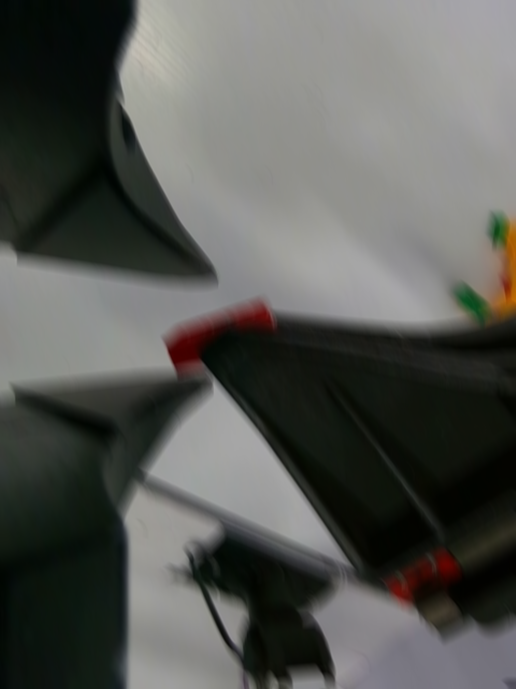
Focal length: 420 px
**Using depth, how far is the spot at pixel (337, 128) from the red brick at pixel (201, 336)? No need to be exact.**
Roughly 29 cm

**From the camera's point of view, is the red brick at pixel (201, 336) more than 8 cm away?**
Yes

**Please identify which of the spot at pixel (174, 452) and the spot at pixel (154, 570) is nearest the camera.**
The spot at pixel (174, 452)

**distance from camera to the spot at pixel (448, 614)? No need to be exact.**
Roughly 10 cm

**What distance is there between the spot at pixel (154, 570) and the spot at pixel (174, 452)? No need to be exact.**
Roughly 19 cm

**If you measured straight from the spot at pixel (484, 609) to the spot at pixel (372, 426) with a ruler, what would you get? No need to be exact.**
Roughly 5 cm

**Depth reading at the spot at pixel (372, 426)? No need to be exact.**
Roughly 12 cm

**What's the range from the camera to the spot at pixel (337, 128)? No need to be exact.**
Roughly 34 cm

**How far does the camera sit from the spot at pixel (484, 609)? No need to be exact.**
Roughly 10 cm

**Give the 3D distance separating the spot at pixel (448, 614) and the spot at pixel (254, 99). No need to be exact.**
Roughly 34 cm

